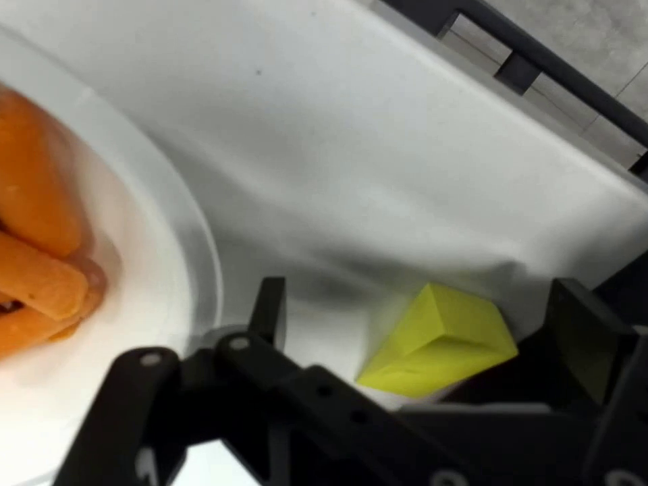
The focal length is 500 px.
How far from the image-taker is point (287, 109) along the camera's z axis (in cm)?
13.5

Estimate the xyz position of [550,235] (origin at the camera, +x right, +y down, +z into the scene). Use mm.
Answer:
(75, -3, 165)

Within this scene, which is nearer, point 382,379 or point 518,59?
point 382,379

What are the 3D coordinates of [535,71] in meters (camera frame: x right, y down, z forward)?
(0.108, -0.087, 0.253)

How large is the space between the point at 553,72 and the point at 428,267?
0.14 meters

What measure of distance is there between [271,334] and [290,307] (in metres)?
0.05

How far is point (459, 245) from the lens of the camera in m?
0.17

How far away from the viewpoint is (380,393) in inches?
8.24

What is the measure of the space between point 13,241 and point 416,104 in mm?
114

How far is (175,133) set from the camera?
0.452ft

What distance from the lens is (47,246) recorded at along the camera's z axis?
134mm

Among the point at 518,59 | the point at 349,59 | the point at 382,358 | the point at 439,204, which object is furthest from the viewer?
the point at 518,59

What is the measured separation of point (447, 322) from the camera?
16.0 cm

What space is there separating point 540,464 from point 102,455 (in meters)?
0.07

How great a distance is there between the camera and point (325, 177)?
14.8 cm

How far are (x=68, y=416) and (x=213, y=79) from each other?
0.11 meters

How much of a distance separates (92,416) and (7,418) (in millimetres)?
89

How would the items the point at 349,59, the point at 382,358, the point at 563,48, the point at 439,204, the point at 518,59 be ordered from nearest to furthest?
the point at 349,59 → the point at 439,204 → the point at 382,358 → the point at 518,59 → the point at 563,48

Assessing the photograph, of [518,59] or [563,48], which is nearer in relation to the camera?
[518,59]

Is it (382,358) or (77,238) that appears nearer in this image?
(77,238)

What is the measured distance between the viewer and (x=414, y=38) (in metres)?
0.13

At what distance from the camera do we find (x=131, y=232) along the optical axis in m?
0.14

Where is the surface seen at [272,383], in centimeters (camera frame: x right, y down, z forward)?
(-1.0, 2.7, 9.5)
